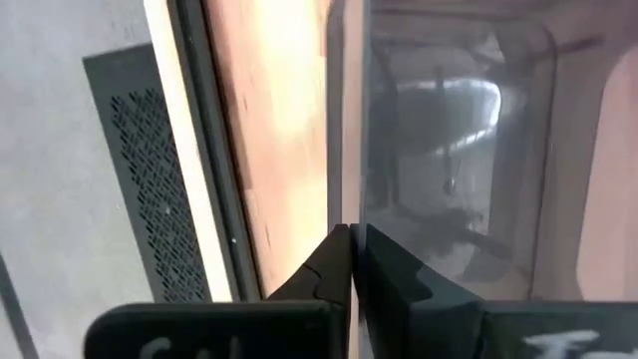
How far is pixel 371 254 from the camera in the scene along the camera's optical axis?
83 millimetres

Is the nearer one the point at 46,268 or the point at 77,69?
the point at 77,69

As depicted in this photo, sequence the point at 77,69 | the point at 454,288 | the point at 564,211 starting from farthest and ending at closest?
the point at 77,69 → the point at 564,211 → the point at 454,288

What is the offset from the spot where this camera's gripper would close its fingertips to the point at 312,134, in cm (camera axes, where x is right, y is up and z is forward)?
(-1.7, 5.4, 12.1)

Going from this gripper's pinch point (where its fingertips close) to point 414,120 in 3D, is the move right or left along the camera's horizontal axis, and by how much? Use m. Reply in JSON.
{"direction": "right", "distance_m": 0.046}

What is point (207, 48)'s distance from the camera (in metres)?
0.217

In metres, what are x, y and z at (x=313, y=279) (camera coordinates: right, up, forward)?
(-0.002, -0.020, 0.067)

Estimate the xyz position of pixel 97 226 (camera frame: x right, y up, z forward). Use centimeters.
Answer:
(-78.7, -15.2, 112.0)

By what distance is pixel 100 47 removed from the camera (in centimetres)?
99.0

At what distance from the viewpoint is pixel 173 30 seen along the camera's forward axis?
0.702 feet

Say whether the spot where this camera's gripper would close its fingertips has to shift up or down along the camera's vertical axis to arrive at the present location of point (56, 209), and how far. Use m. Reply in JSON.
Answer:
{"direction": "down", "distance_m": 0.074}

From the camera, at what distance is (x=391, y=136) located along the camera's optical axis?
7.91 inches

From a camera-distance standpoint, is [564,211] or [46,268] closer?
[564,211]

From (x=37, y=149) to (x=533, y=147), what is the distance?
141.1cm

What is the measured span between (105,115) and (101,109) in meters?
0.011

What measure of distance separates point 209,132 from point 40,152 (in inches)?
48.37

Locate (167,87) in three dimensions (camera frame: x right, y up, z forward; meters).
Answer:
(-0.110, 0.069, 0.229)

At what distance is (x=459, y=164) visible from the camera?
0.672 ft

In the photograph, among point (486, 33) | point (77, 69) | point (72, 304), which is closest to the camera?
point (486, 33)

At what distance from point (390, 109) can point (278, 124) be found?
0.266ft

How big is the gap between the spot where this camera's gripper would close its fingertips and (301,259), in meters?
0.151

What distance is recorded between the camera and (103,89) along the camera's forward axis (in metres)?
0.498

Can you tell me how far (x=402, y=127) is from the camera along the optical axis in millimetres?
199

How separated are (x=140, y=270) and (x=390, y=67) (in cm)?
123.6

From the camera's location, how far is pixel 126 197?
538mm

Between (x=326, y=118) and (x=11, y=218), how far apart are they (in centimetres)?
146.9

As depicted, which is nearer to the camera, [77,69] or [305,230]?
[305,230]
